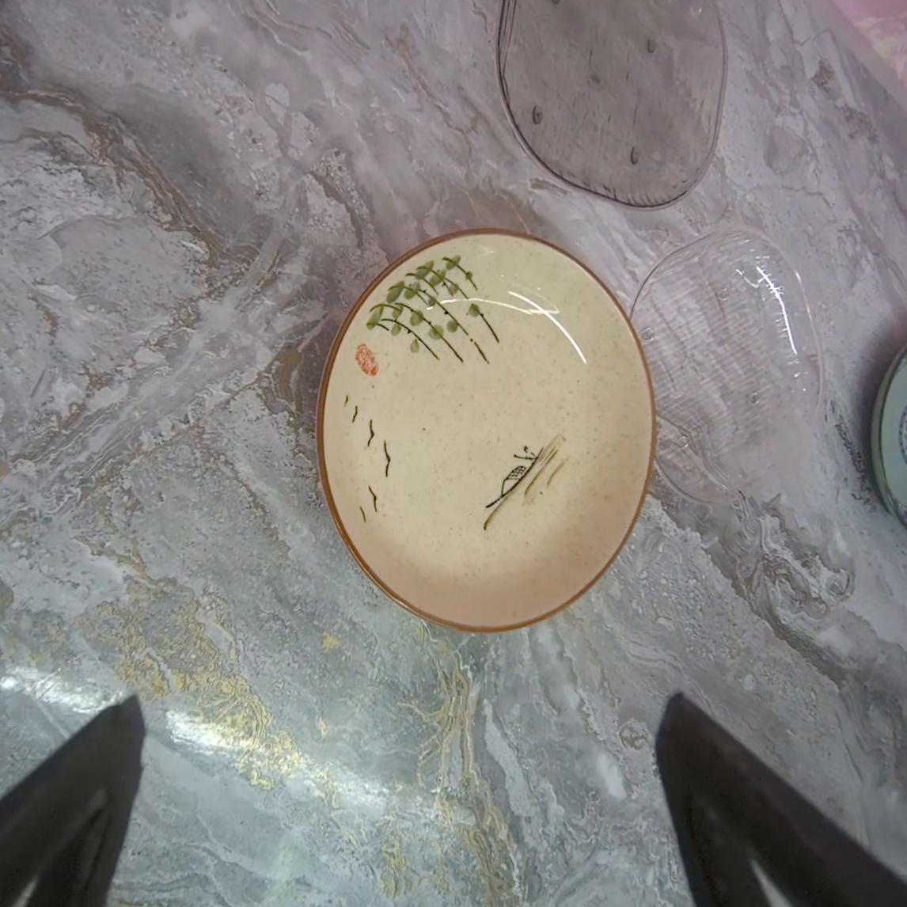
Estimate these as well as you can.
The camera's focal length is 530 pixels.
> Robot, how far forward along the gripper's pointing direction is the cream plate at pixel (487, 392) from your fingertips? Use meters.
Roughly 0.195 meters.
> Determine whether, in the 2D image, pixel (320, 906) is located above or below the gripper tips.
In the 2D image, pixel (320, 906) is below the gripper tips.
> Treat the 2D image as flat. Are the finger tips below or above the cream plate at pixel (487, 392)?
In the 2D image, the finger tips are below the cream plate at pixel (487, 392).
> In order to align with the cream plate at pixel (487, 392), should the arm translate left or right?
Easy: right.
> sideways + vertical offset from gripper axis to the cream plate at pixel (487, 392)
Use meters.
Shift 0.049 meters right and 0.023 meters down.
